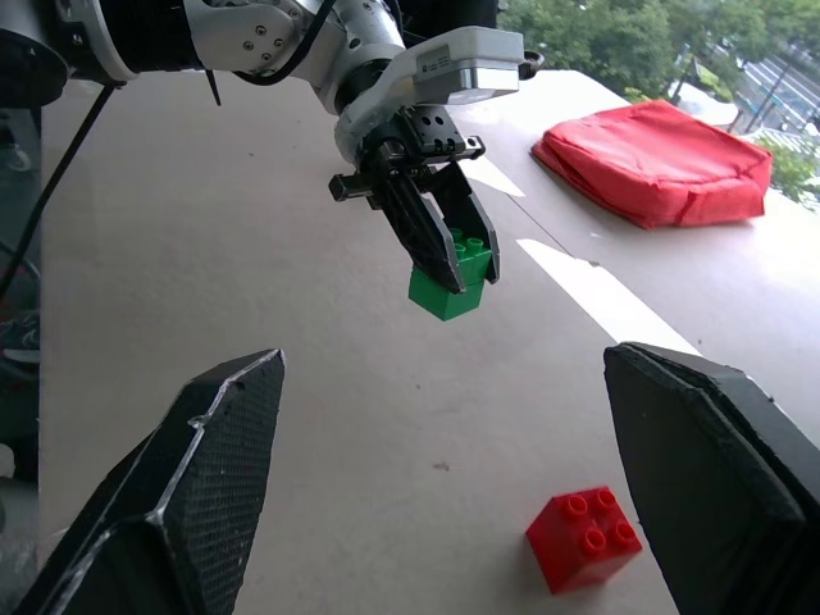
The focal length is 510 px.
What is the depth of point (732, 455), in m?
0.063
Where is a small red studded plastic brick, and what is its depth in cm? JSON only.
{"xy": [582, 537], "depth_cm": 21.0}
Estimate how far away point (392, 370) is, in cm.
31.1
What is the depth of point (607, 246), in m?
0.472
